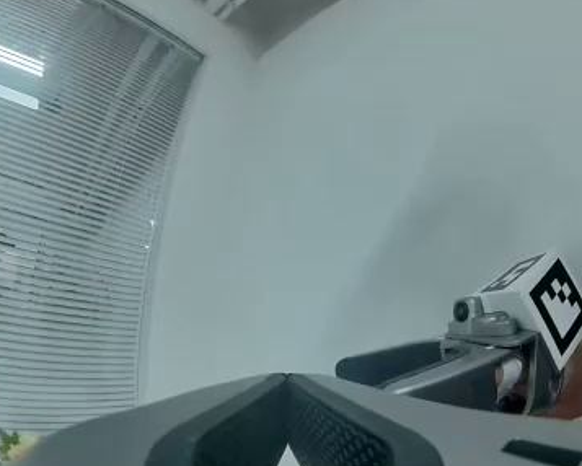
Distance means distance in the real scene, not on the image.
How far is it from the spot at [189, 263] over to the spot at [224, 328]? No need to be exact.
~29 centimeters
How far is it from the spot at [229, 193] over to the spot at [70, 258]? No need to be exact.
~68 centimeters
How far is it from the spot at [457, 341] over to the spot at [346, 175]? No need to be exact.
~63 centimeters
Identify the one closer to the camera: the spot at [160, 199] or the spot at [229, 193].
The spot at [160, 199]
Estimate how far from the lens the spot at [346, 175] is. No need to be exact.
~75 centimeters
